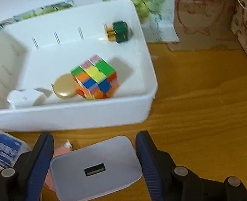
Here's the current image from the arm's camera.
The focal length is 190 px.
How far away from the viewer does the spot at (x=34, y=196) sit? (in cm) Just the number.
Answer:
7.3
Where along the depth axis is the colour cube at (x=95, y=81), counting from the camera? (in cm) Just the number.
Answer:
28.5
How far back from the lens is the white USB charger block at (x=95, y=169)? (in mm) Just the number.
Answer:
104
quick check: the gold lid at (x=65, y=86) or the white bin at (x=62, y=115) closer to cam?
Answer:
white bin
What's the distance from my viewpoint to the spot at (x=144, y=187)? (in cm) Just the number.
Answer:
24.9
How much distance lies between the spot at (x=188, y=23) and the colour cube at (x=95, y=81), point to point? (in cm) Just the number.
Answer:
28.6
